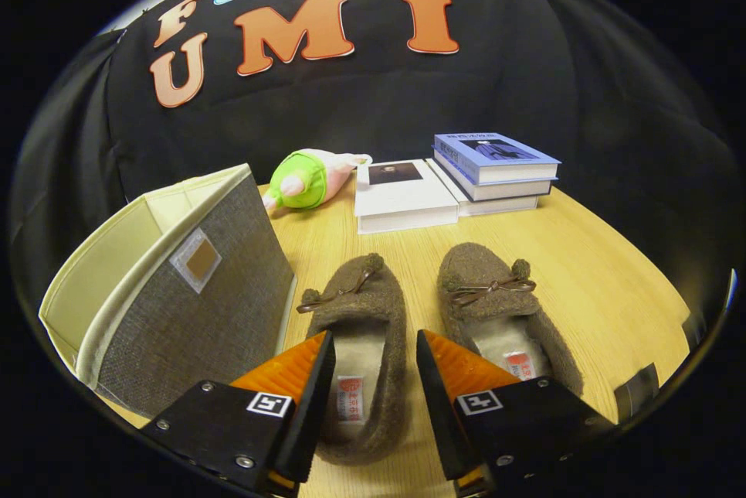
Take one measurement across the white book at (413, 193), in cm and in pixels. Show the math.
Actual size ≈ 15.5 cm
Opposite edges: (355, 200), (447, 190)
Size in pixels = √((447 - 355)² + (200 - 190)²) = 93 px
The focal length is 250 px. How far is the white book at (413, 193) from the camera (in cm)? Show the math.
Distance from the camera = focal length · actual size / size in pixels = 250 · 15.5 / 93 = 41.7 cm
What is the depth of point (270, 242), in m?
0.23
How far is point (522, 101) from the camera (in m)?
0.60
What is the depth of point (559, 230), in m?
0.32
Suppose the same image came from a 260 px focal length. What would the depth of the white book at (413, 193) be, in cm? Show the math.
Distance from the camera = focal length · actual size / size in pixels = 260 · 15.5 / 93 = 43.3 cm
